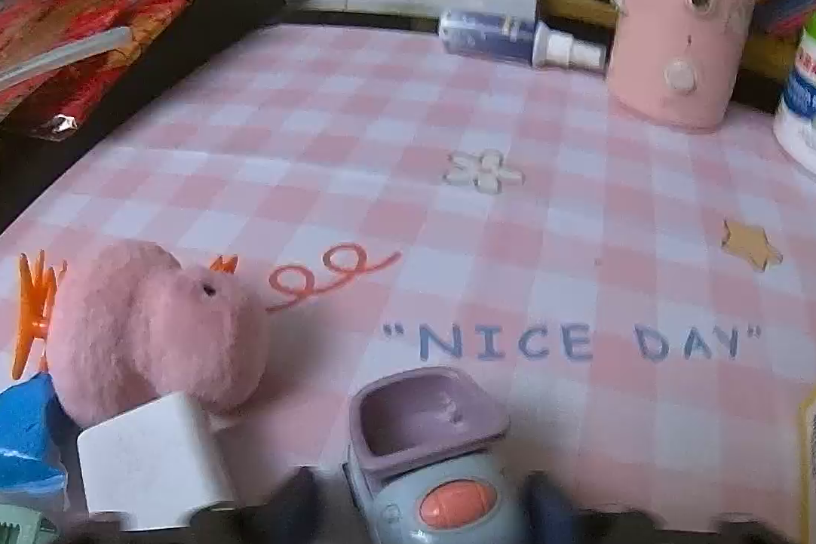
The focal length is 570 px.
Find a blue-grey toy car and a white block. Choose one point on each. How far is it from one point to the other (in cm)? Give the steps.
Blue-grey toy car: pixel (440, 513), depth ~ 11.0 cm
White block: pixel (154, 458), depth ~ 14.3 cm
Difference in the image plane ~ 7.8 cm
Depth difference = 14.3 - 11.0 = 3.3 cm
Distance = sqrt(difference in the image plane**2 + depth difference**2) = sqrt(7.8**2 + 3.3**2) = 8.5 cm
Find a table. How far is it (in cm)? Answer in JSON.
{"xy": [363, 149], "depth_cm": 28.4}
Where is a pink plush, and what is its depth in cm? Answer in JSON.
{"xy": [154, 330], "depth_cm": 15.6}
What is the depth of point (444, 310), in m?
0.21
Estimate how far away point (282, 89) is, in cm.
33.6
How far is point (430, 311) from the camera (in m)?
0.21
